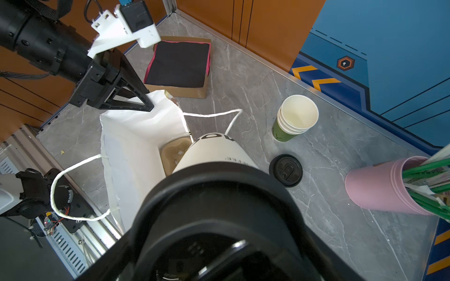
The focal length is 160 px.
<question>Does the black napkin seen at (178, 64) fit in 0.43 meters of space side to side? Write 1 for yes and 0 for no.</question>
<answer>1</answer>
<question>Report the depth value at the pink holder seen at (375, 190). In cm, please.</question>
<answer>37.4</answer>
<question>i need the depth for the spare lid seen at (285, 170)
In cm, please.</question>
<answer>44.5</answer>
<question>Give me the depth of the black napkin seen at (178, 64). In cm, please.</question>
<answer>56.6</answer>
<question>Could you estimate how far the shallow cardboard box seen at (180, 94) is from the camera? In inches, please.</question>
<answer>21.8</answer>
